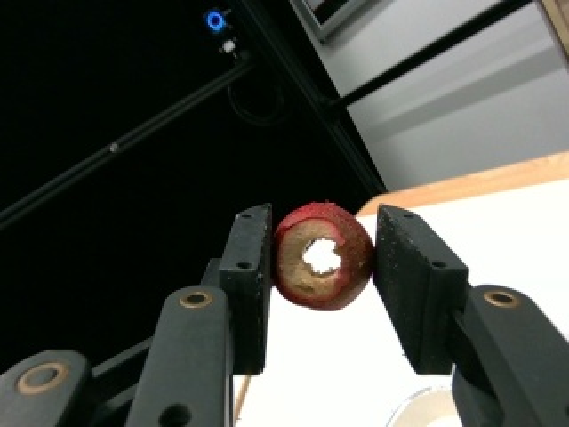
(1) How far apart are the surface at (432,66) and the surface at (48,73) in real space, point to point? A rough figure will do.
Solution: Approximately 4 feet
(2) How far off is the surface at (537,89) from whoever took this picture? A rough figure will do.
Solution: Approximately 4 feet
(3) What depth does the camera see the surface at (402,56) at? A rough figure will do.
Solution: Approximately 5 feet
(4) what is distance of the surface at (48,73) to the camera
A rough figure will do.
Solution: Approximately 4 feet
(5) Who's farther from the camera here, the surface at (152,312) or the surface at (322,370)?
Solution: The surface at (152,312)
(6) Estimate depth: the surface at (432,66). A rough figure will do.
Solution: Approximately 5 feet
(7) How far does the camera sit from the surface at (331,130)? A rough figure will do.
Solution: Approximately 5 feet
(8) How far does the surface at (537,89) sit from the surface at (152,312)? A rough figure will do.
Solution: Approximately 5 feet
